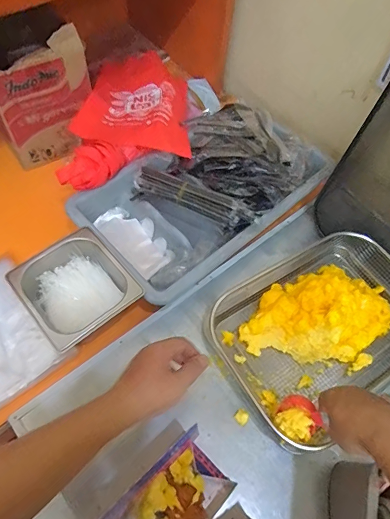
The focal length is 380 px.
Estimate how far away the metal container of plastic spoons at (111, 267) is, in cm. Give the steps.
Opposite edges: (32, 316), (115, 257)
Physical size ≈ 17.5 cm
Size in pixels = √((115 - 32)² + (316 - 257)²) = 102 px
Distance from the camera = focal length × physical size / size in pixels = 380 × 17.5 / 102 = 65.2 cm
